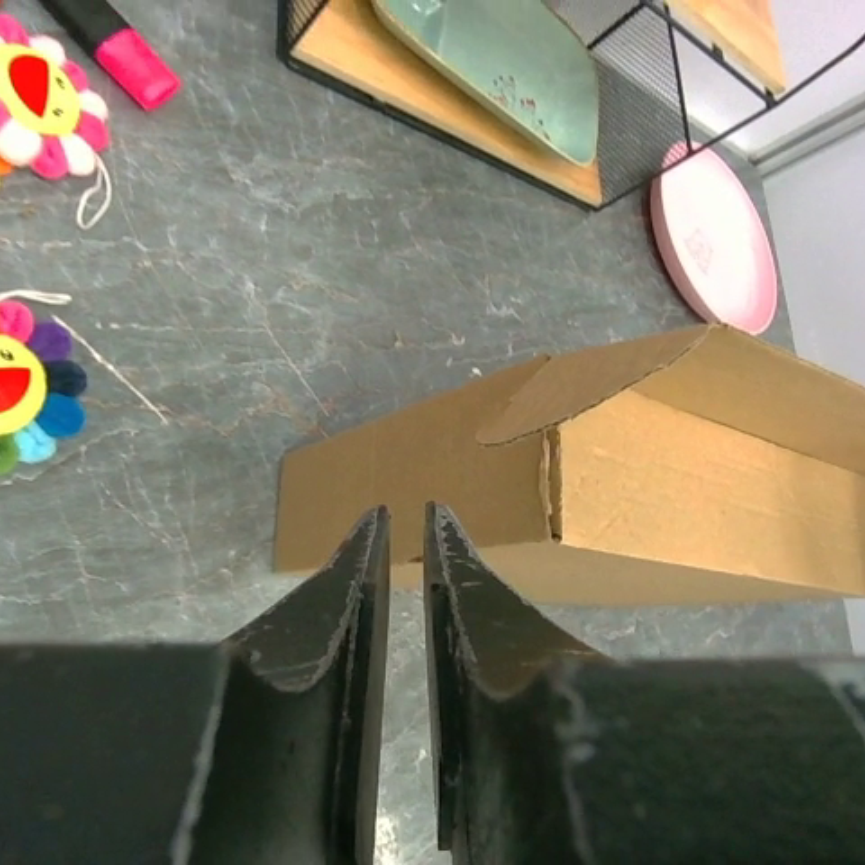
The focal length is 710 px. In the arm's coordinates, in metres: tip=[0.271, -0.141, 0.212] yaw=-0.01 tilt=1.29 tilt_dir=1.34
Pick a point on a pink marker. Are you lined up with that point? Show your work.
Pink marker: pixel (112, 44)
Where the gripper would land if it went straight down: (124, 603)
Error right in the image ≈ -0.048 m
Error up in the image ≈ 0.261 m
Image right, in the arm's axes = (cos(yaw), sin(yaw)) = (cos(-0.01), sin(-0.01)) = (1.000, -0.010)
Image up, in the arm's axes = (-sin(yaw), cos(yaw)) = (0.010, 1.000)
Move = error right × image right + error up × image up = -0.048 × (1.000, -0.010) + 0.261 × (0.010, 1.000) = (-0.045, 0.261) m
New position = tip + move = (0.271, -0.141) + (-0.045, 0.261) = (0.226, 0.120) m
Distance to move = √((-0.045)² + 0.261²) = 0.265 m
Lined up (within 0.02 m)? 0.265 ≥ 0.02, so no
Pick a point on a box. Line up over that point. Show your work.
Box: pixel (682, 467)
Where the gripper would land if it went straight down: (124, 603)
Error right in the image ≈ 0.144 m
Error up in the image ≈ 0.042 m
Image right, in the arm's axes = (cos(yaw), sin(yaw)) = (cos(-0.01), sin(-0.01)) = (1.000, -0.010)
Image up, in the arm's axes = (-sin(yaw), cos(yaw)) = (0.010, 1.000)
Move = error right × image right + error up × image up = 0.144 × (1.000, -0.010) + 0.042 × (0.010, 1.000) = (0.144, 0.041) m
New position = tip + move = (0.271, -0.141) + (0.144, 0.041) = (0.415, -0.100) m
Distance to move = √(0.144² + 0.041²) = 0.150 m
Lined up already (within 0.02 m)? 0.150 ≥ 0.02, so no
